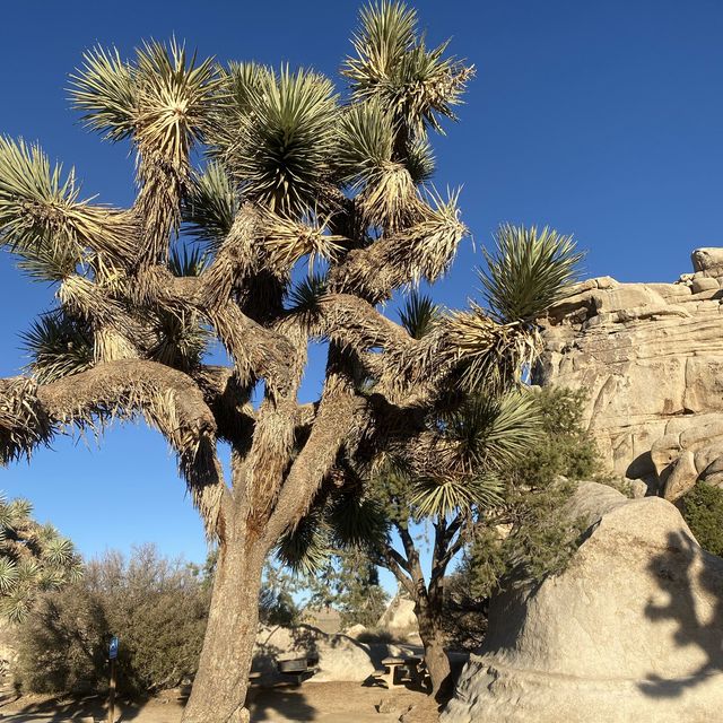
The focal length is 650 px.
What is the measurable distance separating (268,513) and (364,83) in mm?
6430

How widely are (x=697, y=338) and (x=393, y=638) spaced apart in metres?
22.1

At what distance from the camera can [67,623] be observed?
45.3ft

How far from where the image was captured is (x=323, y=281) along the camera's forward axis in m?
10.3

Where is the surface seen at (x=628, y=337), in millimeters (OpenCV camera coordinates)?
(14824, -1348, 36062)

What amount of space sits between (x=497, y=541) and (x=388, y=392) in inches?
214

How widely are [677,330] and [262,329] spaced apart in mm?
32307

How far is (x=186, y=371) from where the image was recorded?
9250 millimetres

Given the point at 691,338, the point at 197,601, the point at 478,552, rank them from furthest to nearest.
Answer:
the point at 691,338
the point at 197,601
the point at 478,552

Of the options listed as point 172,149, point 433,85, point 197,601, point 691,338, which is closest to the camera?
point 172,149

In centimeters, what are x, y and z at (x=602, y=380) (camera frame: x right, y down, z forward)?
(1349, 104, 3634)

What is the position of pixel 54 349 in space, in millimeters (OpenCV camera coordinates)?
(-4432, -171, 9391)

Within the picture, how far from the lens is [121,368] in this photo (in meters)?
7.75

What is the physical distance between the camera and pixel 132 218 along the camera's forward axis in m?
7.92

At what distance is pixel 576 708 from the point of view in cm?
896

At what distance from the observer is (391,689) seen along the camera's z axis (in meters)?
16.6

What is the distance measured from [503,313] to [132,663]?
1177cm

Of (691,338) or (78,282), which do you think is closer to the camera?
(78,282)

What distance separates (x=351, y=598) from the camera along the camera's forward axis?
59.9ft

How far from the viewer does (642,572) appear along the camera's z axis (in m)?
10.1

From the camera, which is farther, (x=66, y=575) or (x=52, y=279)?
(x=66, y=575)

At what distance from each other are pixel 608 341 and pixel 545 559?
2862cm

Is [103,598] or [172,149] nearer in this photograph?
[172,149]
